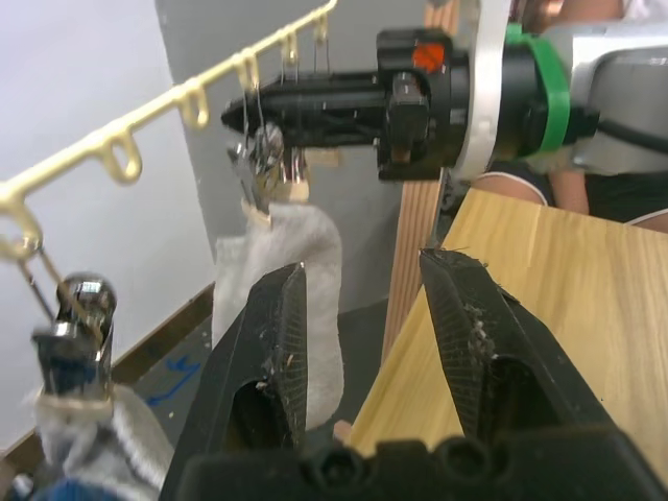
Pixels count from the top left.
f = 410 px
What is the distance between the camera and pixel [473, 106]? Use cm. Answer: 17.1 cm
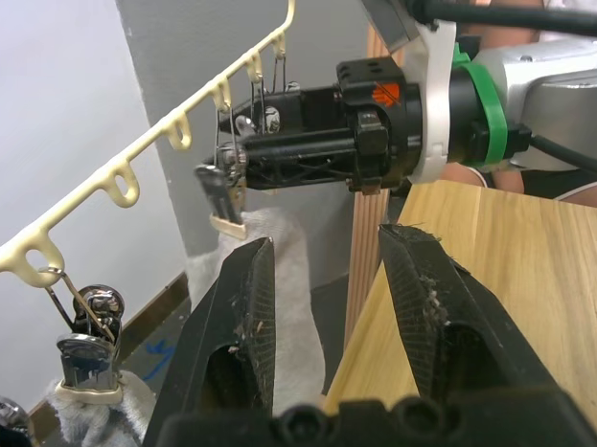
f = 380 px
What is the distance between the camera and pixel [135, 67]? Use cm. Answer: 81.0 cm
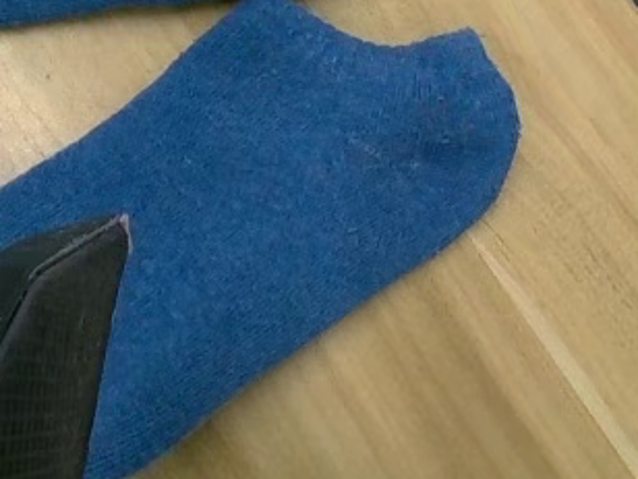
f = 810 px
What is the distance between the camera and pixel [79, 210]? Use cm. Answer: 20.2 cm
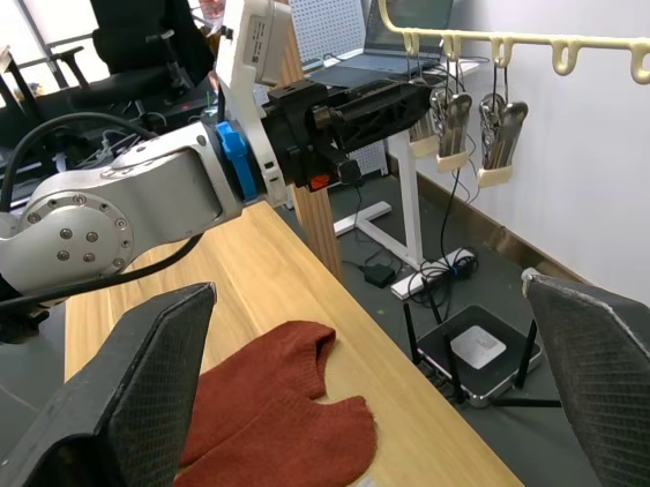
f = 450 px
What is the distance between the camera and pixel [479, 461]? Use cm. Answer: 29.4 cm
